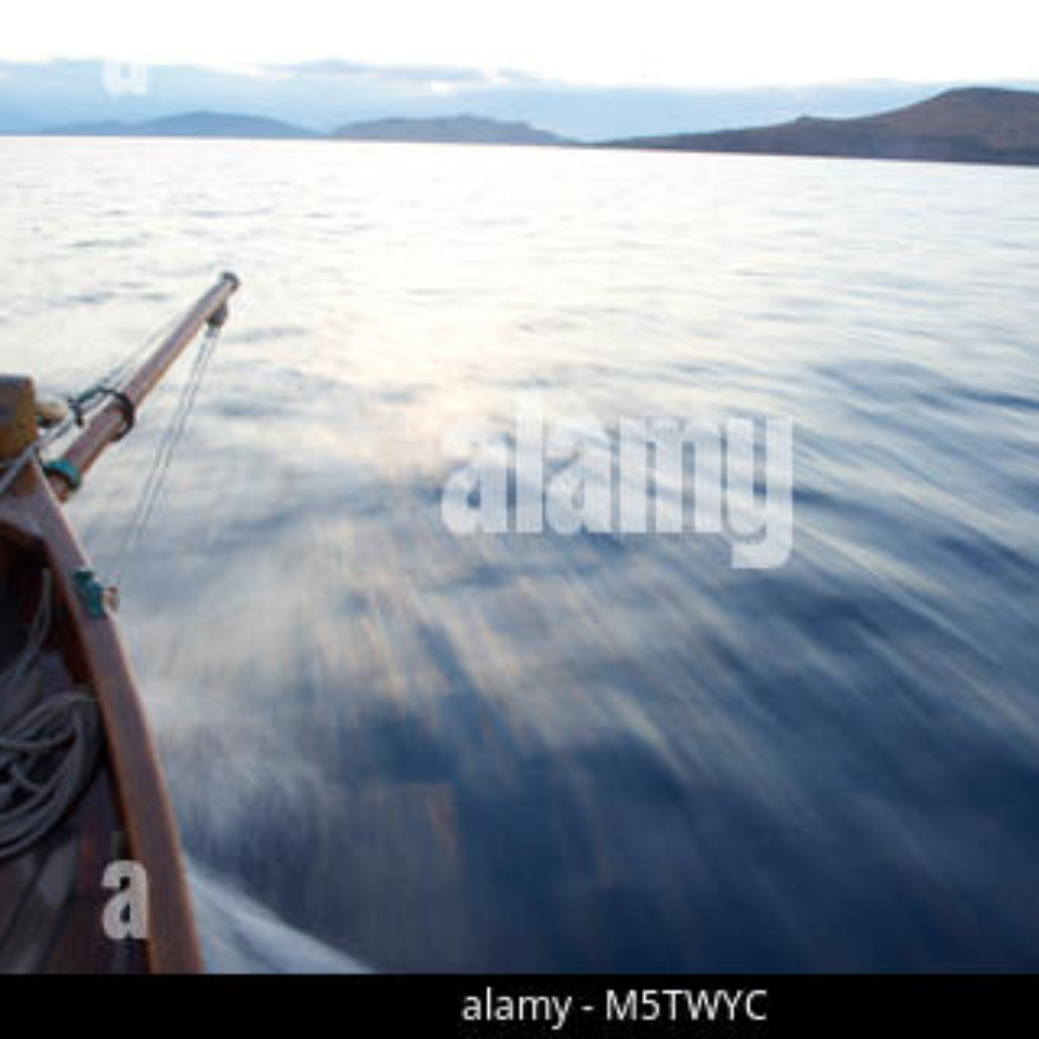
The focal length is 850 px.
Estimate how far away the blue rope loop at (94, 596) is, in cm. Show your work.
Edge pixels: (83, 566), (102, 619)
Real span ≈ 23.9 cm
Span in the image = √((102 − 83)² + (619 − 566)²) = 56 px
Distance = focal length × real span / span in the image = 850 × 23.9 / 56 = 362.8 cm
